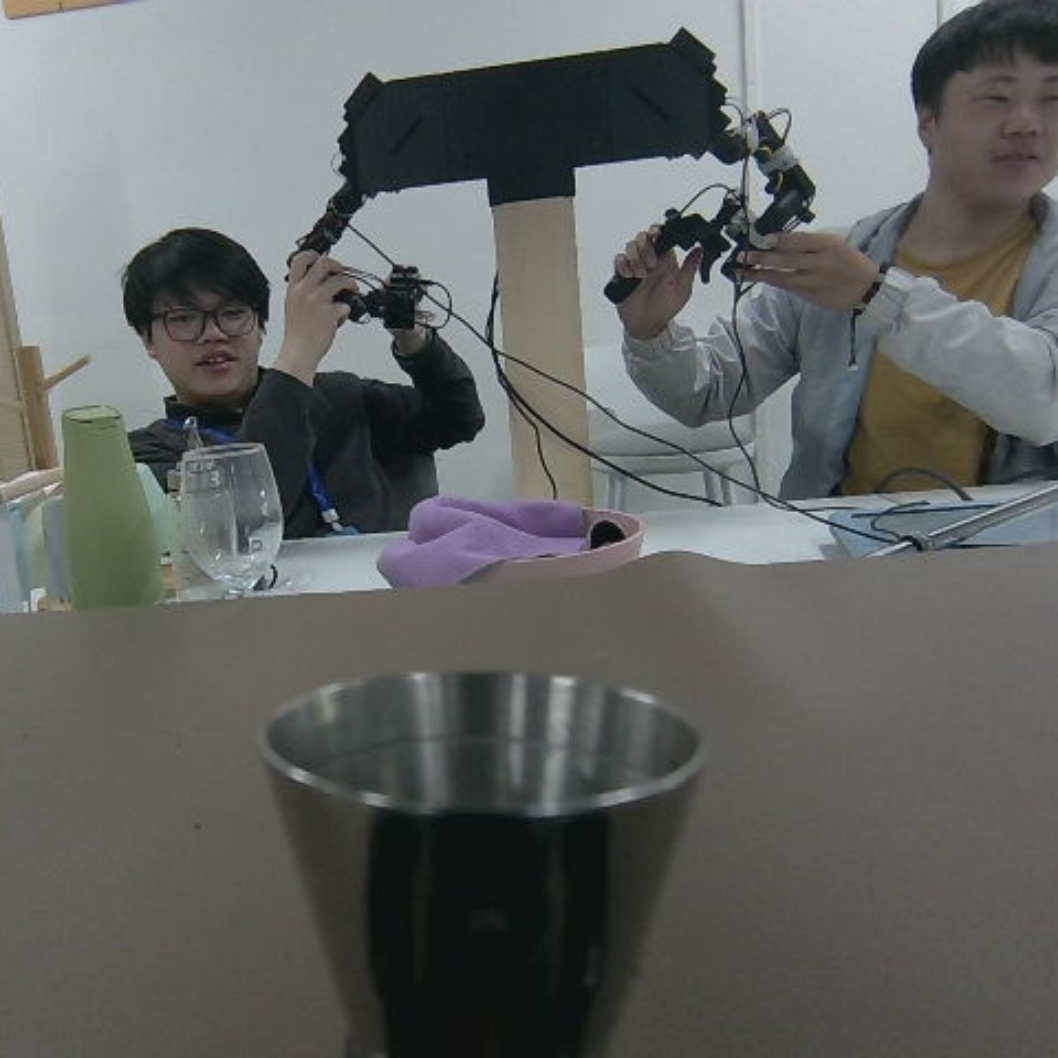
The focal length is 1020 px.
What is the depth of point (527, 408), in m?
1.21
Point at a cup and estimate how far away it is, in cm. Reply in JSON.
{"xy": [483, 821], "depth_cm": 18.2}
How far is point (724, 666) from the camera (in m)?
0.47
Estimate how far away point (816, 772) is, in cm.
36.8
